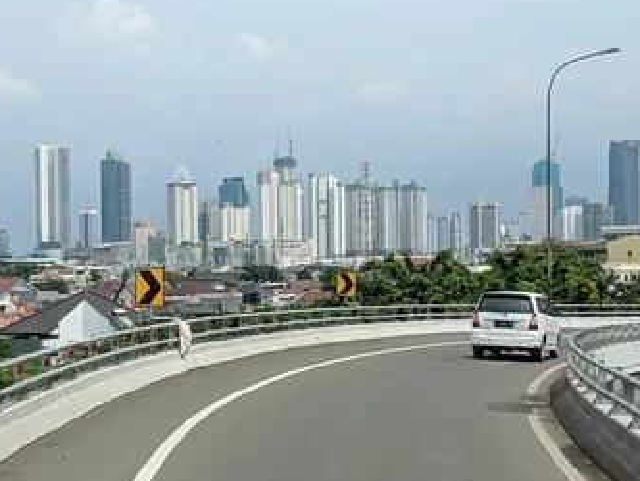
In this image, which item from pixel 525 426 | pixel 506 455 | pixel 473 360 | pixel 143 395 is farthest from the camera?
pixel 473 360

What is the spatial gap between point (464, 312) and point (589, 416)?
41.6 m

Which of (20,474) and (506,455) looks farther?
(506,455)

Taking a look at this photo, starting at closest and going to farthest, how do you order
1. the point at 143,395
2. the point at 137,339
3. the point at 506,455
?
the point at 506,455 < the point at 143,395 < the point at 137,339

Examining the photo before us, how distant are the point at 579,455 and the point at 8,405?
711cm

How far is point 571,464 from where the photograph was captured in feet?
48.5

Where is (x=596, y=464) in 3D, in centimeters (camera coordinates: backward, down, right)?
(-1481, 256, 315)

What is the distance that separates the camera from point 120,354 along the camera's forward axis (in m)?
24.1

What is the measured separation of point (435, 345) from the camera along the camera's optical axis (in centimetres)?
4177

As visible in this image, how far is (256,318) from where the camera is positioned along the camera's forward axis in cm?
4018

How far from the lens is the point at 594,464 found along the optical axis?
1485cm

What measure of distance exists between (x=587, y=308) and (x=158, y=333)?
42.8 metres

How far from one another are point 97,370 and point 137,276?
21.4 feet

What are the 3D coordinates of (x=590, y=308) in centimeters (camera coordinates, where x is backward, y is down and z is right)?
(-6828, 360, 1419)

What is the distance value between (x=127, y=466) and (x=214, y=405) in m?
7.18

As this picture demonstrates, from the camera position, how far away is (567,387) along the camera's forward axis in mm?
20710

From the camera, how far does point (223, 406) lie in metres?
20.3

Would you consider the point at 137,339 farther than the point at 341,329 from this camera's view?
No

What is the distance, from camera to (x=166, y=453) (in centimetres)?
1452

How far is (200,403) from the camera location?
2092 centimetres

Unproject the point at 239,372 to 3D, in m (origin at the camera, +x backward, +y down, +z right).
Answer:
(-28.46, 2.95, -1.81)

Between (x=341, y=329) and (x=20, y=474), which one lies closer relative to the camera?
(x=20, y=474)

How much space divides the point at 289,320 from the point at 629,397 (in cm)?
2525
